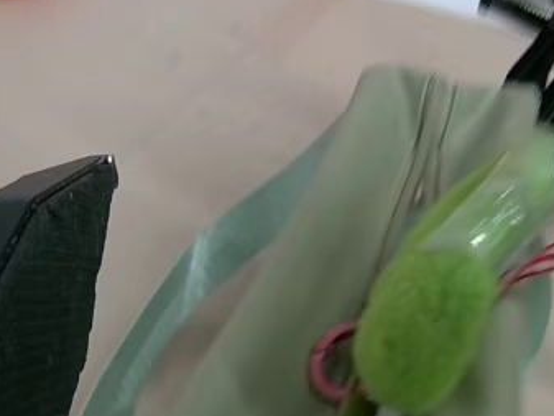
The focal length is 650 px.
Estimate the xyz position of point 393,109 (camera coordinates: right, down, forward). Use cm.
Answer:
(4.5, -3.8, 24.8)

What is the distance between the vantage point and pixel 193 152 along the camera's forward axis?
1.480 ft

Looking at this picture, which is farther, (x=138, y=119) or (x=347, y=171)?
(x=138, y=119)

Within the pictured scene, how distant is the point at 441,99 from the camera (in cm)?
24.8

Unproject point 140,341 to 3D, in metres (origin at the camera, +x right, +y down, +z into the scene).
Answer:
(-0.062, 0.060, 0.305)

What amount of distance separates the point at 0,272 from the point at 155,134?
0.404 meters

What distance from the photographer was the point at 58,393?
0.081 metres

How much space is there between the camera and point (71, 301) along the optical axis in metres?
0.085

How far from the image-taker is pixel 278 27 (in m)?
0.617

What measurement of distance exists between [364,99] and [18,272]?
0.645ft

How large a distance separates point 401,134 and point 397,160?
0.037ft

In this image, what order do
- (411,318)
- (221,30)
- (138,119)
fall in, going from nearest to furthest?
1. (411,318)
2. (138,119)
3. (221,30)

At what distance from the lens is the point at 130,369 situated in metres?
0.299

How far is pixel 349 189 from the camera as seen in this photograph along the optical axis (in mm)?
235

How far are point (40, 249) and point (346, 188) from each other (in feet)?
0.554

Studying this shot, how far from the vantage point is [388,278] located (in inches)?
6.43

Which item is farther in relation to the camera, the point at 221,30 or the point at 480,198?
the point at 221,30

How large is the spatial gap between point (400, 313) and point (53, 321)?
3.77 inches

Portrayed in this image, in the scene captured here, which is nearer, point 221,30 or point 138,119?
point 138,119

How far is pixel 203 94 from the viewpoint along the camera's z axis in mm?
508

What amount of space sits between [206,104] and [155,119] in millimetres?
44

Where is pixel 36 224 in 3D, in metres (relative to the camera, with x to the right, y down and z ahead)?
(-0.028, 0.002, 0.076)

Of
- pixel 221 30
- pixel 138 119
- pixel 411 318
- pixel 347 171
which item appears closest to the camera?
pixel 411 318
